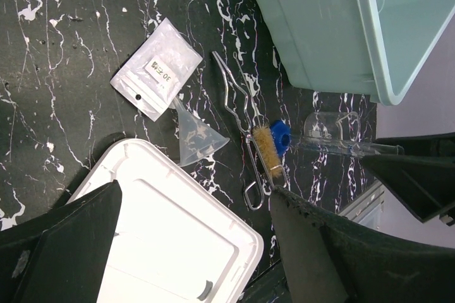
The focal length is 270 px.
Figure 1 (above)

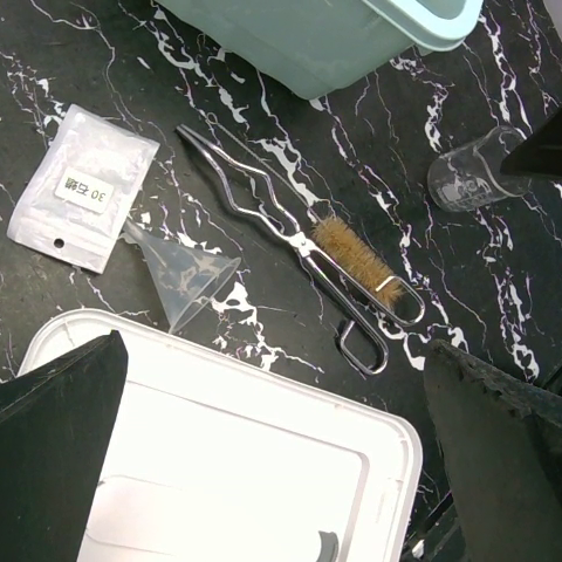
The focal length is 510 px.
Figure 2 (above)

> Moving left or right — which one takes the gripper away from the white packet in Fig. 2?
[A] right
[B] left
[A]
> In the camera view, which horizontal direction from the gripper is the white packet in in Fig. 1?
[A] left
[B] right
[A]
